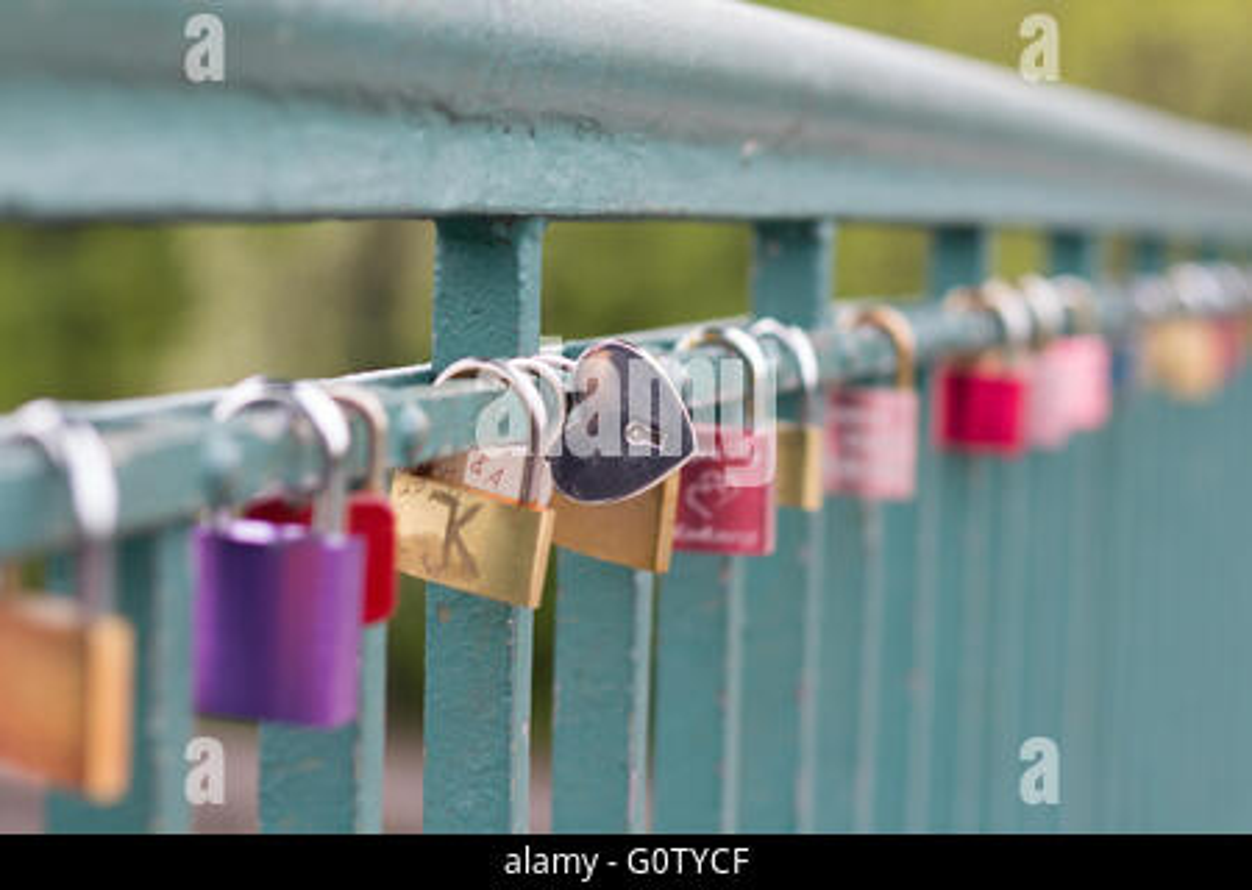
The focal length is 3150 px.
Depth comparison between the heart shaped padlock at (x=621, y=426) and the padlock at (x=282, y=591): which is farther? The heart shaped padlock
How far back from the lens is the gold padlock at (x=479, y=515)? 688 millimetres
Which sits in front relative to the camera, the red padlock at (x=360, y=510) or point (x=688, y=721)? The red padlock at (x=360, y=510)
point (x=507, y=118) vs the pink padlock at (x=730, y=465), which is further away The pink padlock at (x=730, y=465)
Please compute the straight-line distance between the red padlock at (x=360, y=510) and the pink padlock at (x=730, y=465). 175 millimetres
